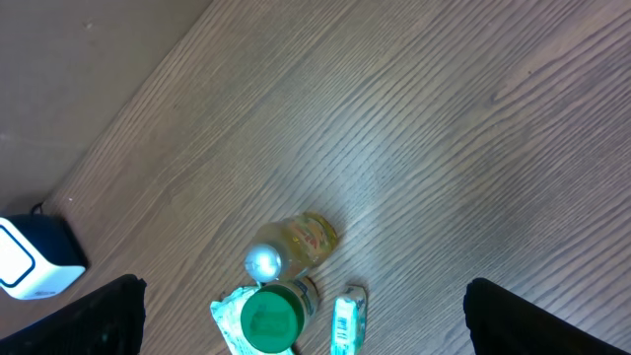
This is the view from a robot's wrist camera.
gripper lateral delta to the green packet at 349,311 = right: 3.9 centimetres
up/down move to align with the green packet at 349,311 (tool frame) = down: 20.4 centimetres
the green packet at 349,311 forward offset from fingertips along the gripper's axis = 18.1 centimetres
